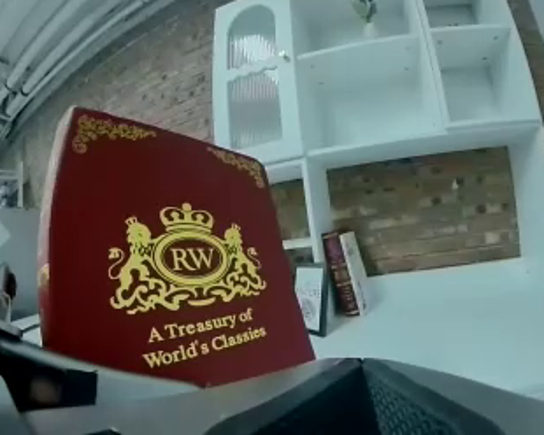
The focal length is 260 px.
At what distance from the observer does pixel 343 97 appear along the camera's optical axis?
3.171 ft

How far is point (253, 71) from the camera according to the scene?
0.85m

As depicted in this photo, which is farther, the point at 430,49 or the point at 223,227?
the point at 430,49

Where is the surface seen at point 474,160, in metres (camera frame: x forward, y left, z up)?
(0.800, -0.748, 0.236)

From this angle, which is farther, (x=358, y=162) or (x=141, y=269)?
(x=358, y=162)

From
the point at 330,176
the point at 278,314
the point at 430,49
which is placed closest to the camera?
the point at 278,314

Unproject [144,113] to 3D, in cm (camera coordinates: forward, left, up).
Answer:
(156.0, 76.9, 60.2)

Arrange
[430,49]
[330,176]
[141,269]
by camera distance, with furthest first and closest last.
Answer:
[330,176]
[430,49]
[141,269]

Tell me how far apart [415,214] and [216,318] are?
3.074 feet

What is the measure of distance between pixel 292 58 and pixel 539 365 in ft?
3.31

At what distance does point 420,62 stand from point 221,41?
69.5 centimetres

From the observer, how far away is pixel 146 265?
0.17 metres

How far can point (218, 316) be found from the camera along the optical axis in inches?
7.00

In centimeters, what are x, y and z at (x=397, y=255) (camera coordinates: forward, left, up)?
(94.1, -47.9, -14.7)

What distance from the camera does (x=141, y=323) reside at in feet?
0.48

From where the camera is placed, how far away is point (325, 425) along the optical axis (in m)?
0.07

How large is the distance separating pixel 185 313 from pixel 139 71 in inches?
75.63

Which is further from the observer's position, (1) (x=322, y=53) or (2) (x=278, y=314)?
(1) (x=322, y=53)

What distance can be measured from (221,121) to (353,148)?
1.473ft

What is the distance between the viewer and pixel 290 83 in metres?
0.79

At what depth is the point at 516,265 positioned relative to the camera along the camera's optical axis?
0.66 metres

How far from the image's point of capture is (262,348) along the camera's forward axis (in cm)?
18.6

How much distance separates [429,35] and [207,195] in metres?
0.81
